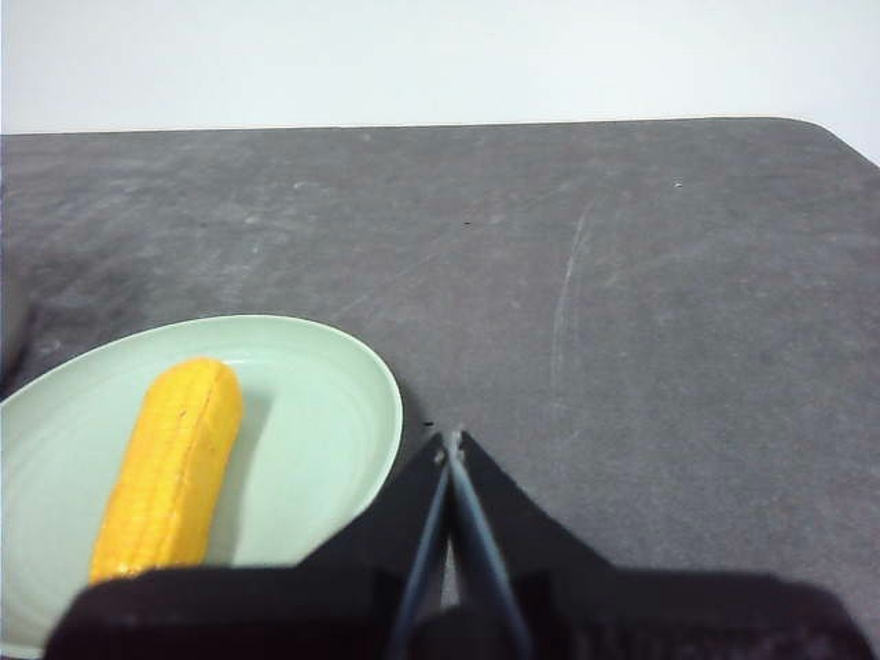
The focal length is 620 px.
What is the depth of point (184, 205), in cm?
56.6
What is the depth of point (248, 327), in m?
0.353
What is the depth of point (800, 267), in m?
0.423
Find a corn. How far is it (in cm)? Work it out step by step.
Position in the image: (172, 461)
Endpoints: (123, 463), (218, 489)
Size in the image = sqrt((218 - 123)^2 + (489 - 463)^2) = 98 px
Physical size ≈ 3.8 cm
Depth = focal length * physical size / size in the image = 620 * 3.8 / 98 = 24.0 cm
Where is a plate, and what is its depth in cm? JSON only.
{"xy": [345, 414], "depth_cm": 31.1}
